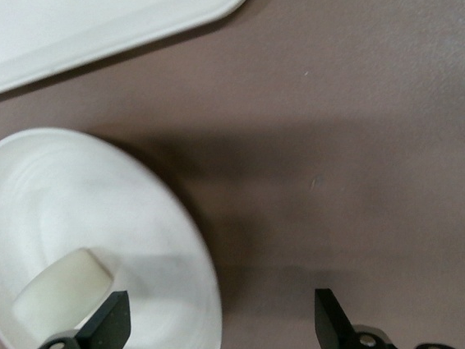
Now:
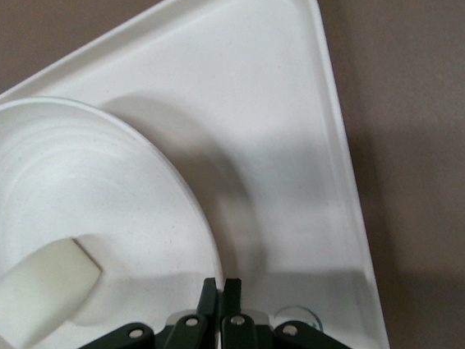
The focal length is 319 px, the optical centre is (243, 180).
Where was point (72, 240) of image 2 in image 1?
out of view
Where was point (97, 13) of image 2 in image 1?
out of view
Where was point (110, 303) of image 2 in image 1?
out of view
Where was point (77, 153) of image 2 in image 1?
out of view
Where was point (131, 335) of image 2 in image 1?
on the gripper
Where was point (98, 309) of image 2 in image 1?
out of view
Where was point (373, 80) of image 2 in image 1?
out of view
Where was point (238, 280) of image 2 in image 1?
on the gripper
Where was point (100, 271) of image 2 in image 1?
out of view
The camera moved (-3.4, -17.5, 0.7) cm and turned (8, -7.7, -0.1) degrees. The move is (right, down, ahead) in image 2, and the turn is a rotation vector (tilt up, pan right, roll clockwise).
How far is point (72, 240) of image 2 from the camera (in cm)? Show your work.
Match in image 1: out of view, so can't triangulate
Estimated depth: about 19.5 cm
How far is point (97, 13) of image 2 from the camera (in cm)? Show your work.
Match in image 1: out of view, so can't triangulate
Estimated depth: about 19.2 cm
